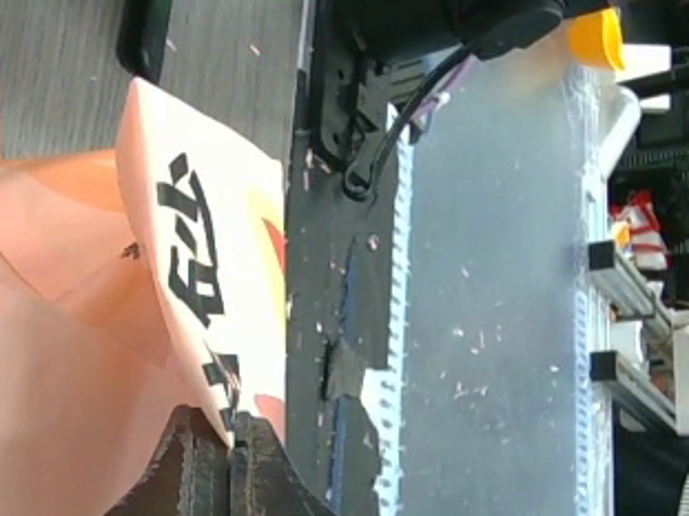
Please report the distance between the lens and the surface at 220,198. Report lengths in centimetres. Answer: Around 15 cm
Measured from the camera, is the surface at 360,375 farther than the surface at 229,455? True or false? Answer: True
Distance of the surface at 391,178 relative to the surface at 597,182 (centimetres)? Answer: Around 49 cm
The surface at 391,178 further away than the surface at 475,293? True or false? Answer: False
